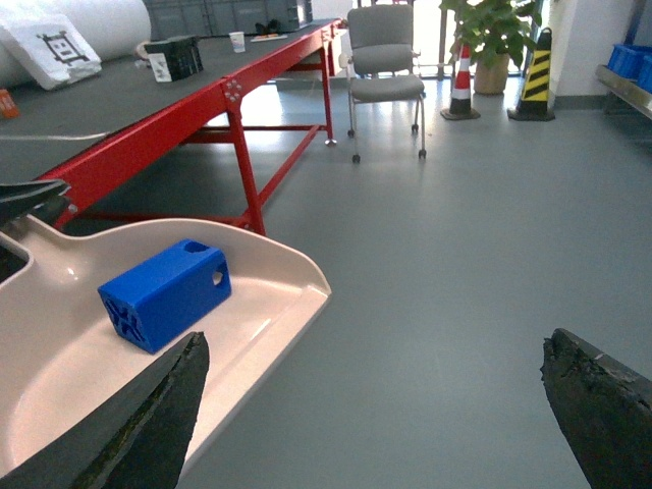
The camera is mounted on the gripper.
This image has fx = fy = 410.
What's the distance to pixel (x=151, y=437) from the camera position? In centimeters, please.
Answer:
7.5 cm
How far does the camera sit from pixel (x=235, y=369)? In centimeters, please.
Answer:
26.1 cm
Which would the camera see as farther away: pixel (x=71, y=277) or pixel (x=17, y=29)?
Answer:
pixel (x=17, y=29)
